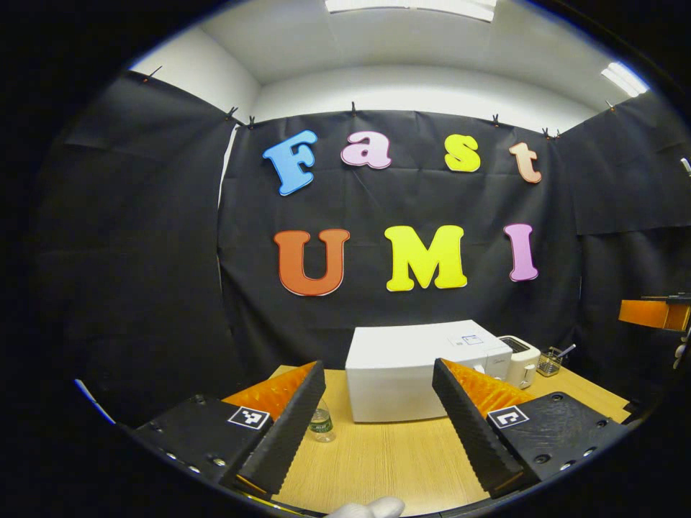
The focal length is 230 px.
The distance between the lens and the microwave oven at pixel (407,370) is 42.1 centimeters.
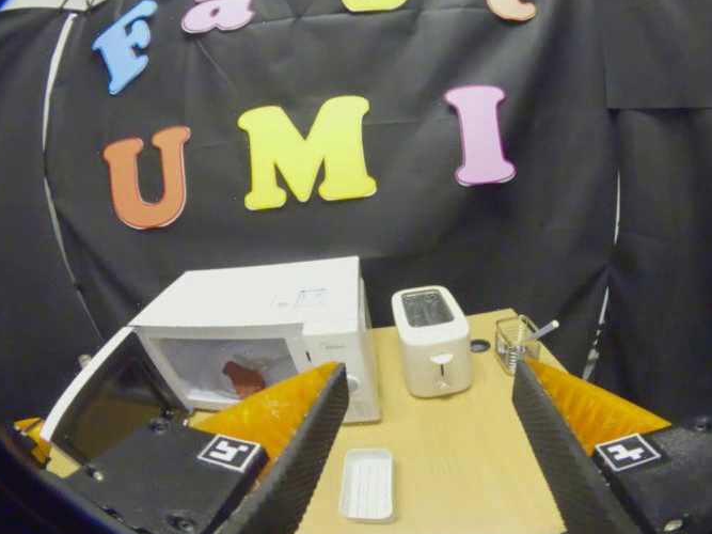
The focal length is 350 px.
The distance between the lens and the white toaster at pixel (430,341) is 55.4 centimeters.
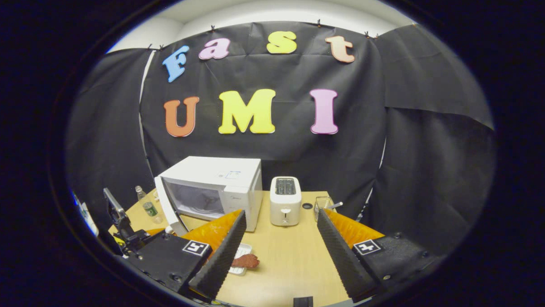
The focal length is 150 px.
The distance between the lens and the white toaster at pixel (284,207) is 50.9 centimeters.
